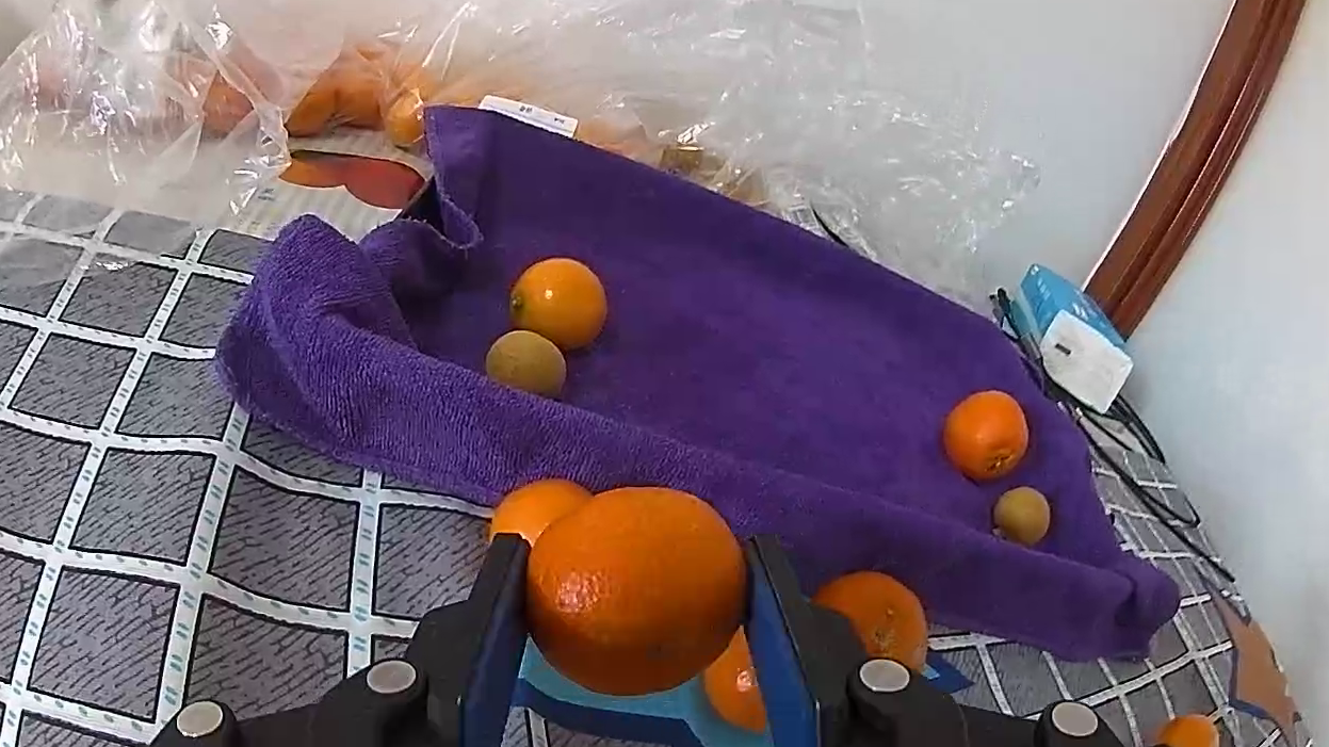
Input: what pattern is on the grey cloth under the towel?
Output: white grid lines with small dashes
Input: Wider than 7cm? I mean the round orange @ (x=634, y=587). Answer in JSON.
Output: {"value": false}
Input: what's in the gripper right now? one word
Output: orange
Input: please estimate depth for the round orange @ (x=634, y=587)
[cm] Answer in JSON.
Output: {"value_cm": 9.9}
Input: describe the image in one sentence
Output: A gripper holds an orange over a grey checked cloth, with a purple towel carrying more oranges and two small brownish round fruits, and clear plastic bags behind it.
